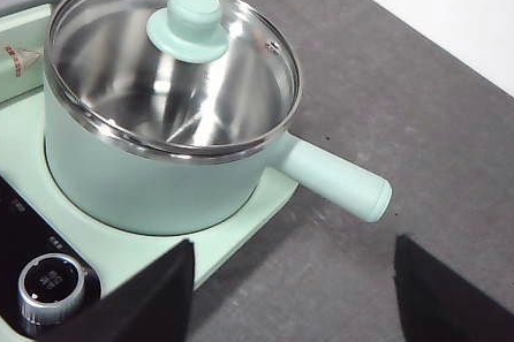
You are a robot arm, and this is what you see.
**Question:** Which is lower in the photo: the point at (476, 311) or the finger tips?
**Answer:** the point at (476, 311)

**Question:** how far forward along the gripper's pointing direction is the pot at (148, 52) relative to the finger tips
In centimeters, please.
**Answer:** 24

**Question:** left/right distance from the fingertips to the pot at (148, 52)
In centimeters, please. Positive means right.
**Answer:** -10

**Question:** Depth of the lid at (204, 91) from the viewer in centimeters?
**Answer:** 36

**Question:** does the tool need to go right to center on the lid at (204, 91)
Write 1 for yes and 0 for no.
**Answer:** 0

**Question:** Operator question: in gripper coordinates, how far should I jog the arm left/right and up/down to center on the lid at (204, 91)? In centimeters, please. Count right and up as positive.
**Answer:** [-6, -3]

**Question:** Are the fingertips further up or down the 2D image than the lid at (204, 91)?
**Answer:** down

